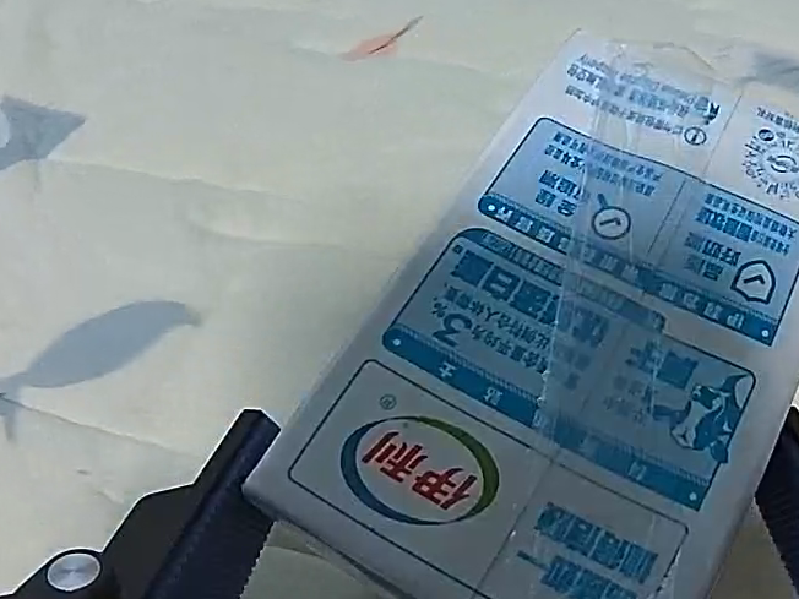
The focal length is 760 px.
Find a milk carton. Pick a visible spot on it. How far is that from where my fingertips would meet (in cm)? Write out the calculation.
Where the fingertips would meet: at (512, 420), depth ≈ 13.1 cm
Milk carton: at (565, 359), depth ≈ 10.7 cm
Ahead = object depth - fingertip depth = 10.7 - 13.1 = -2.4 cm
Right of the fingertips ≈ 0.8 cm
Down from the fingertips ≈ -1.5 cm
Straight-line distance = √(ahead² + right² + down²) = √((-2.4)² + 0.8² + (-1.5)²) = 2.9 cm
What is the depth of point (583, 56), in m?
0.142
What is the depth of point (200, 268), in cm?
18.9
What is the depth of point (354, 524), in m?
0.093
